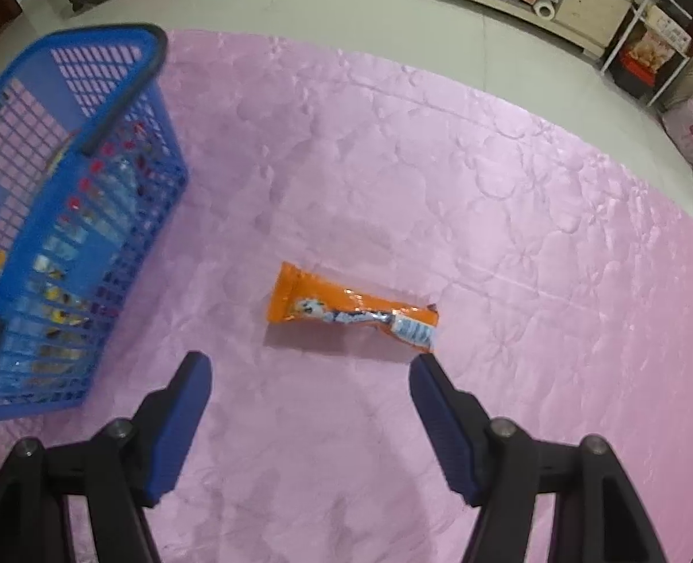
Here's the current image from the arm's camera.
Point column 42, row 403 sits 15cm from the camera.
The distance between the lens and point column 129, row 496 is 5cm.
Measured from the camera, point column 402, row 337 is 21cm away.
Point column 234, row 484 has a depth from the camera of 19cm.
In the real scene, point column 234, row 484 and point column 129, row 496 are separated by 17cm, point to point.
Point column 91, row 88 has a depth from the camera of 19cm.
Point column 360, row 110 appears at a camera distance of 28cm.
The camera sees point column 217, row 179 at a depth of 25cm.
